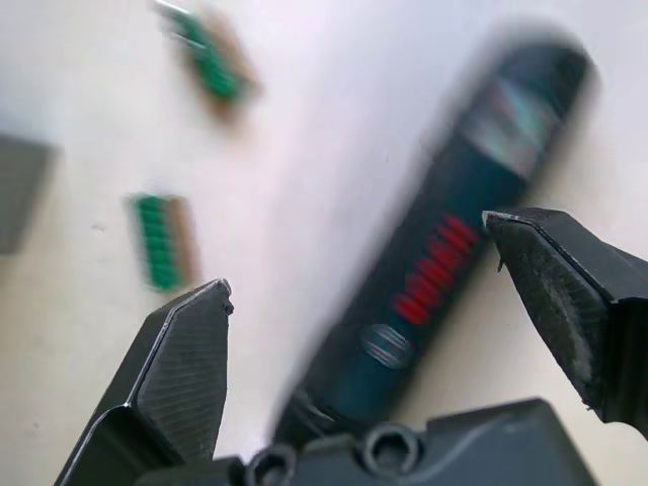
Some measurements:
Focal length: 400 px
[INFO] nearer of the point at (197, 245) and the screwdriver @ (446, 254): screwdriver @ (446, 254)
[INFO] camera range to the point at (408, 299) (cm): 13.1
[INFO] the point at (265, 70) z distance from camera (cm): 18.1
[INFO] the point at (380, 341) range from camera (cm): 13.3
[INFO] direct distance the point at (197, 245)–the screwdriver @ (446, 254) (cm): 11.0
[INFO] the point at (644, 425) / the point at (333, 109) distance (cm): 14.8
